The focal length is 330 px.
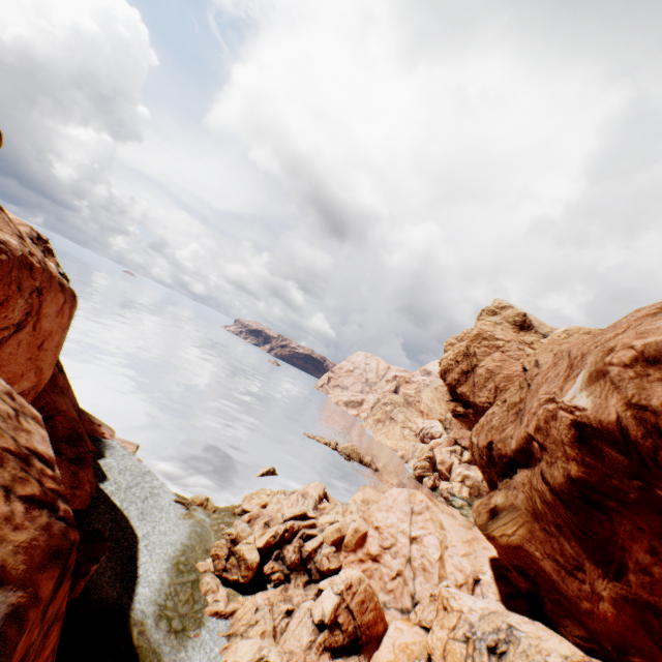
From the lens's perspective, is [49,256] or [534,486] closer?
[534,486]

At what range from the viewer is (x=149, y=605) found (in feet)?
56.6

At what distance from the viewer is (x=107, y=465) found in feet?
86.0

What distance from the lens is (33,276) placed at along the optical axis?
48.2ft

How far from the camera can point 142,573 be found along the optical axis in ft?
62.7

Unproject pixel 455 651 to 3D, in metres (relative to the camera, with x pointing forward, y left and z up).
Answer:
(15.70, -5.91, -15.18)

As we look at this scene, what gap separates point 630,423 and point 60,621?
50.6 feet

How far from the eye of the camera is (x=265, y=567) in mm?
23734

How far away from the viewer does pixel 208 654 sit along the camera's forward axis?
17203 mm

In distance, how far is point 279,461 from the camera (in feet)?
161

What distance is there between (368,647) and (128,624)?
1263cm

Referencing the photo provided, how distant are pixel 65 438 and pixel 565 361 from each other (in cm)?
3028

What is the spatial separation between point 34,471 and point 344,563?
26.4 m

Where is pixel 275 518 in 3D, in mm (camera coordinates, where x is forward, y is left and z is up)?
(27000, 4514, -15314)

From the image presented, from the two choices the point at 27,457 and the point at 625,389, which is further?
the point at 625,389

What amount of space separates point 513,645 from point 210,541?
20.2 meters

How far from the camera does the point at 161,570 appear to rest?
2005cm

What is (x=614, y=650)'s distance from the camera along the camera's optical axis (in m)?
12.6

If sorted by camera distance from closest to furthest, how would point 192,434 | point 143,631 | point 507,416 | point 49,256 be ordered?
1. point 143,631
2. point 507,416
3. point 49,256
4. point 192,434

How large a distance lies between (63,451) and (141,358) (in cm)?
5096

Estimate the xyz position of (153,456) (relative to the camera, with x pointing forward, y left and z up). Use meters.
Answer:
(34.00, 18.22, -12.91)

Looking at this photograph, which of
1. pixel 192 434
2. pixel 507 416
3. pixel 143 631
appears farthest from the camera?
pixel 192 434

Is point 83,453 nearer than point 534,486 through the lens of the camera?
No
